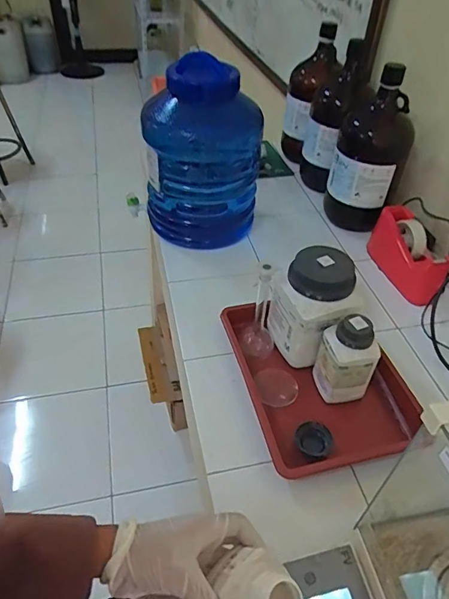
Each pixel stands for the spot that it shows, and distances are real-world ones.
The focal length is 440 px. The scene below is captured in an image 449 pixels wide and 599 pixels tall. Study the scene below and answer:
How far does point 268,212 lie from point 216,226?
25.1 cm

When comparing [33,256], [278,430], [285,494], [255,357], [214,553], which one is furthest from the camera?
[33,256]

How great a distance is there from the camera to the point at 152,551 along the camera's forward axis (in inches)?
14.31

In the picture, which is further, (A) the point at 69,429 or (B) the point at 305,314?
(A) the point at 69,429

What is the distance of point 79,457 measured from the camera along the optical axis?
1740 mm

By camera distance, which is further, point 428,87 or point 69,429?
point 69,429

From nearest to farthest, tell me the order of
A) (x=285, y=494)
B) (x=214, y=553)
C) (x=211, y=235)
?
(x=214, y=553), (x=285, y=494), (x=211, y=235)

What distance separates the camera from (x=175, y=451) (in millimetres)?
1834

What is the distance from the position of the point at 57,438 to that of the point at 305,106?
145.4 centimetres

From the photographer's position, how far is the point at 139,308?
6.500 ft

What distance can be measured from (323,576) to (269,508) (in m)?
0.10

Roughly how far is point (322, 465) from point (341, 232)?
2.046ft

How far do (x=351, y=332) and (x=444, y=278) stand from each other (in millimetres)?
319

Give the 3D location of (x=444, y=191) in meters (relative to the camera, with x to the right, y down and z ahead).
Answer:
(0.519, -0.253, 1.042)

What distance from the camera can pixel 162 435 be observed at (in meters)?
1.81

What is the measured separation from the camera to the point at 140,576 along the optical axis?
0.36 meters

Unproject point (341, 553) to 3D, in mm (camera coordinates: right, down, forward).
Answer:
(132, 287, 499)

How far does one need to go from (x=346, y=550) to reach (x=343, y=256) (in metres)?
0.39

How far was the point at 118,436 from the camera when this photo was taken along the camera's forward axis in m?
1.75

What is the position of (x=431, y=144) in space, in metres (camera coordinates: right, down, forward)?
(0.469, -0.351, 1.003)

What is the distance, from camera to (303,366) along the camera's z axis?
0.73 m

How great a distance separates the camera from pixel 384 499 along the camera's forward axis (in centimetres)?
53.4

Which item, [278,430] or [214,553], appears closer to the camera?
[214,553]
